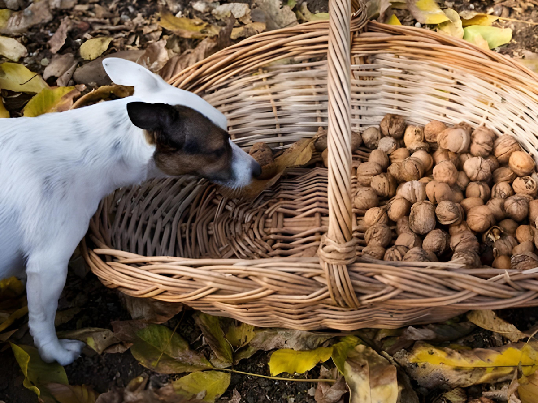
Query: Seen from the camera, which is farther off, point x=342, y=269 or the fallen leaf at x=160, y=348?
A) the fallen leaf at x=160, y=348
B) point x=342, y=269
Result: A
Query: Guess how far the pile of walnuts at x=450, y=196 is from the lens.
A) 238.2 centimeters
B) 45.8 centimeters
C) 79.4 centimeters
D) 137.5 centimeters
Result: C
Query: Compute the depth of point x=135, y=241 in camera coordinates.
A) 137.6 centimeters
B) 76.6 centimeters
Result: B
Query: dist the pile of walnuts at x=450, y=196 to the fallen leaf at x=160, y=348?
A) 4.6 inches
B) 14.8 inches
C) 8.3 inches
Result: B
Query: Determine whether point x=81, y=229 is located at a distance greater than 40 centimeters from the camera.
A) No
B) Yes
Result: B
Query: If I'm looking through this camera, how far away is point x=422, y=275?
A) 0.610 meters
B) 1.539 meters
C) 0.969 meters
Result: A
